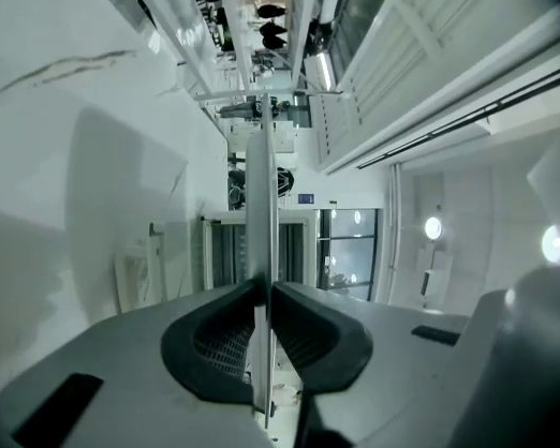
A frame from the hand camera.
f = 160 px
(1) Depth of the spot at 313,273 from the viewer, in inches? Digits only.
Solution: 13.9
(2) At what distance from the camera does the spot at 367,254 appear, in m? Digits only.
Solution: 5.024
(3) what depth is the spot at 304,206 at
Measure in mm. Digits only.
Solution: 4422
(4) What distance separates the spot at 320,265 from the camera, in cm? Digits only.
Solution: 488.5
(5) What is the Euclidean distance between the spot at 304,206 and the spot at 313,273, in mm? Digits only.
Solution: 4152
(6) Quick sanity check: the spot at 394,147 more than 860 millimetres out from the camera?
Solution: Yes
